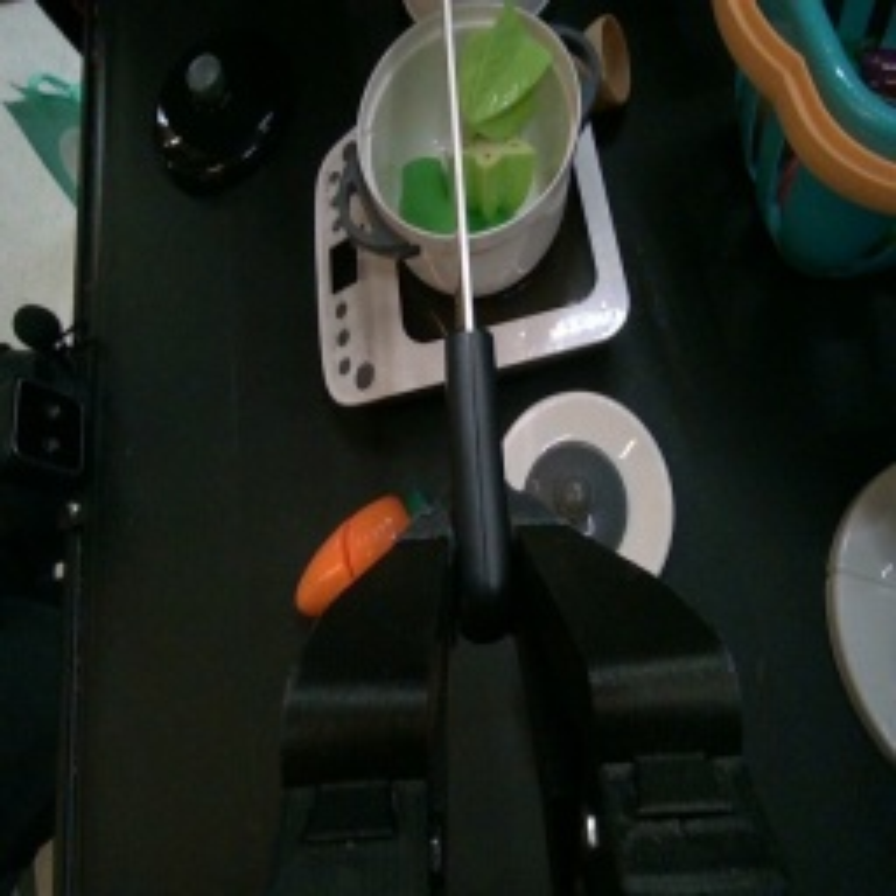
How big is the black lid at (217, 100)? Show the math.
True size ≈ 13.4 cm
Opposite edges: (208, 41), (231, 183)
Apparent size = sqrt((231 - 208)^2 + (183 - 41)^2) = 144 px
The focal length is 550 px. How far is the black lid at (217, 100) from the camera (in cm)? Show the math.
Depth = focal length * true size / apparent size = 550 * 13.4 / 144 = 51.2 cm
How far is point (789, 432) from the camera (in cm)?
35.8
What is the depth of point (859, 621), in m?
0.311
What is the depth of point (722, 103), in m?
0.439
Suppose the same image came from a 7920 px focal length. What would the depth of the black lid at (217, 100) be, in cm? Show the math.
Depth = focal length * true size / apparent size = 7920 * 13.4 / 144 = 737.0 cm
